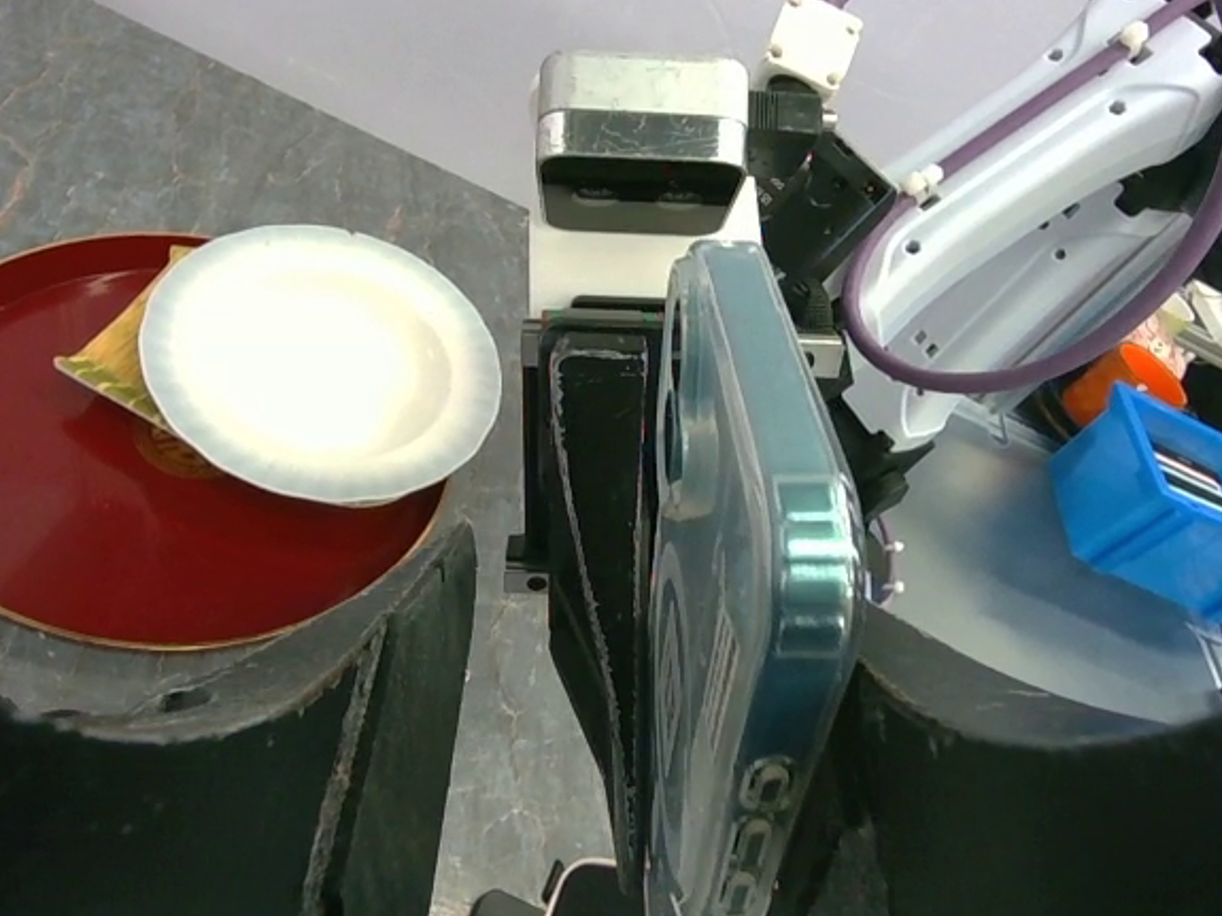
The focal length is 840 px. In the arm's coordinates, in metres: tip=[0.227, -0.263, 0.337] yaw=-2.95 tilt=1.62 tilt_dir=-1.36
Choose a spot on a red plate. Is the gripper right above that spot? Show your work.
Red plate: at (73, 519)
Where the gripper would land: (606, 535)
Error right in the picture ≈ -0.187 m
Error up in the picture ≈ 0.174 m
Picture right, in the arm's axes = (cos(yaw), sin(yaw)) = (cos(-2.95), sin(-2.95)) = (-0.982, -0.190)
Picture up, in the arm's axes = (-sin(yaw), cos(yaw)) = (0.190, -0.982)
Move = error right * picture right + error up * picture up = -0.187 * (-0.982, -0.190) + 0.174 * (0.190, -0.982) = (0.217, -0.135) m
Goal = tip + move = (0.227, -0.263) + (0.217, -0.135) = (0.444, -0.398) m
Length of the move = sqrt(0.217^2 + (-0.135)^2) = 0.256 m
Lined up (within 0.02 m)? 0.256 >= 0.02, so no
